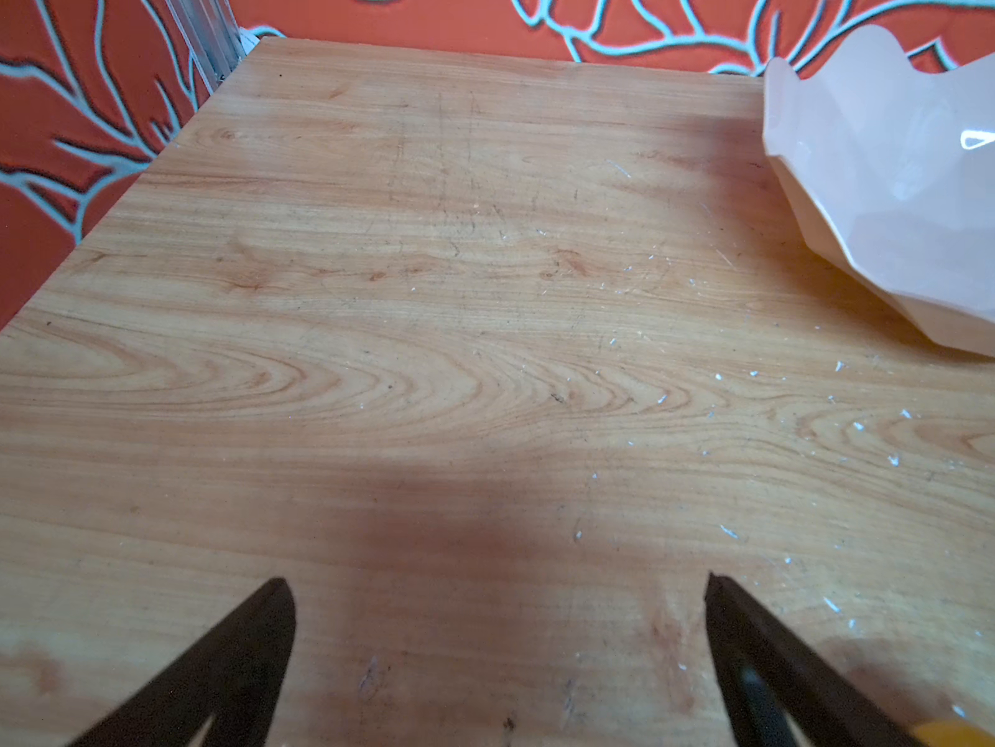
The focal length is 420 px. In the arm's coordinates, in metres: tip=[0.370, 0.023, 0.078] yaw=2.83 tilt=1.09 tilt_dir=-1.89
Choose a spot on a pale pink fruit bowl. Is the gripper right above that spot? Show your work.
Pale pink fruit bowl: pixel (929, 169)
Spot straight below the gripper: (490, 629)
Gap right in the image ≈ 0.289 m
Gap up in the image ≈ 0.241 m
Image right, in the arm's axes = (cos(yaw), sin(yaw)) = (cos(2.83), sin(2.83)) = (-0.952, 0.307)
Image up, in the arm's axes = (-sin(yaw), cos(yaw)) = (-0.307, -0.952)
Move = gap right × image right + gap up × image up = 0.289 × (-0.952, 0.307) + 0.241 × (-0.307, -0.952) = (-0.349, -0.141) m
Target = tip + move = (0.370, 0.023) + (-0.349, -0.141) = (0.021, -0.118) m
Length of the move = √((-0.349)² + (-0.141)²) = 0.376 m
Lined up (within 0.02 m)? 0.376 ≥ 0.02, so no
